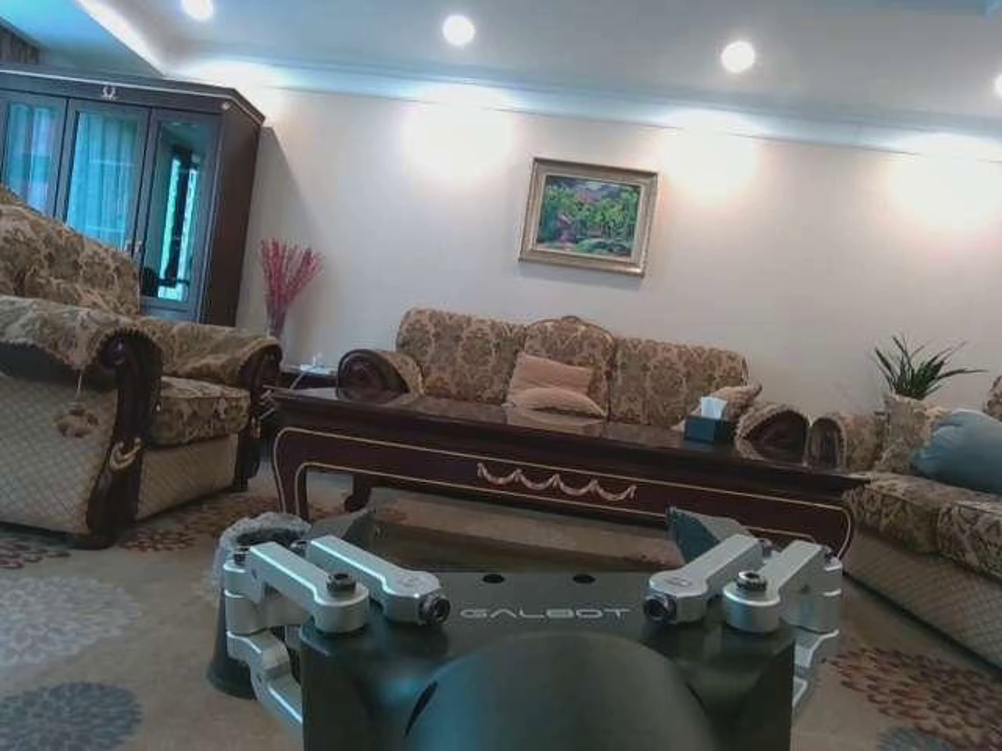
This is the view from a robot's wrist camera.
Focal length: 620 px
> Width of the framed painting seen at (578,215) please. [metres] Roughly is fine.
0.77 meters
